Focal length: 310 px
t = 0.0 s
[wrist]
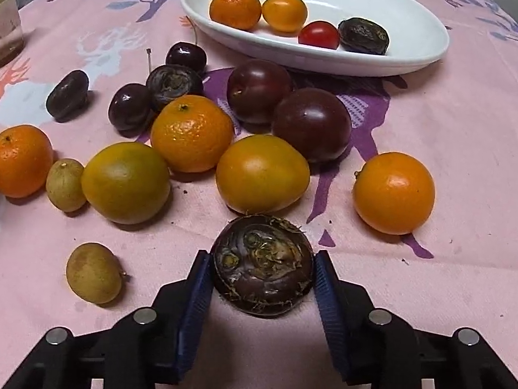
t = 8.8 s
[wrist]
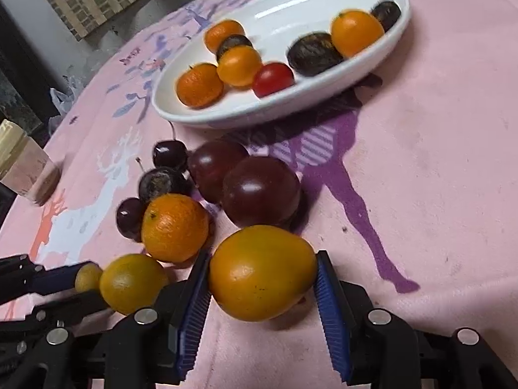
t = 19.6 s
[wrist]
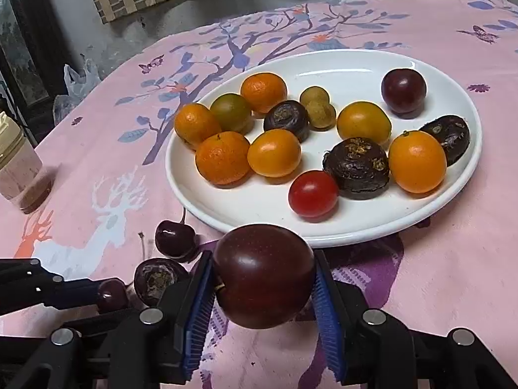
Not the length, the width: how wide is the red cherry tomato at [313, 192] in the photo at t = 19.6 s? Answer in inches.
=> 1.2 inches.
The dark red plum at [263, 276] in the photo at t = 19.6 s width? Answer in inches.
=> 1.4 inches.
